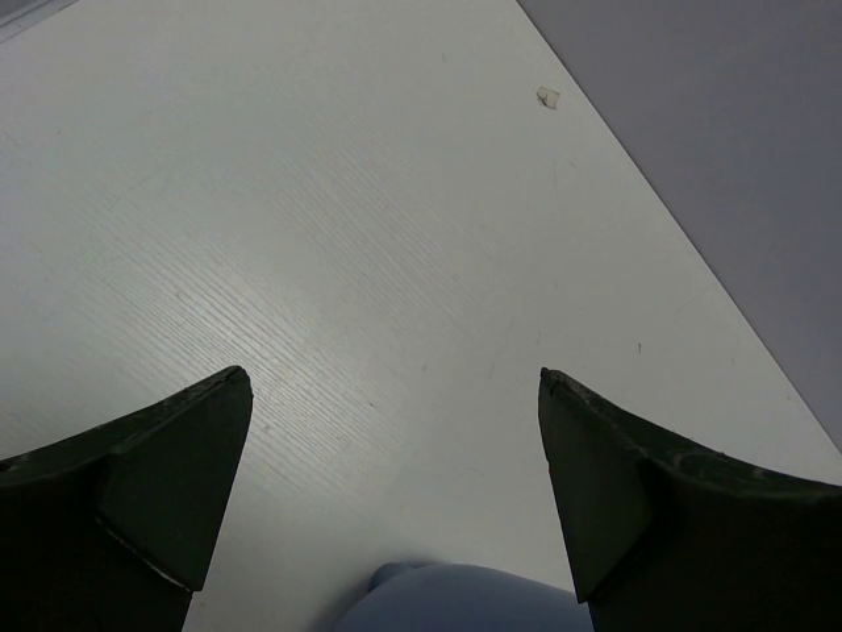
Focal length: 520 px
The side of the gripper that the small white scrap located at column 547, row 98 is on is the right.
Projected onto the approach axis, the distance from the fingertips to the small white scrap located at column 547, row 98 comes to 16in.
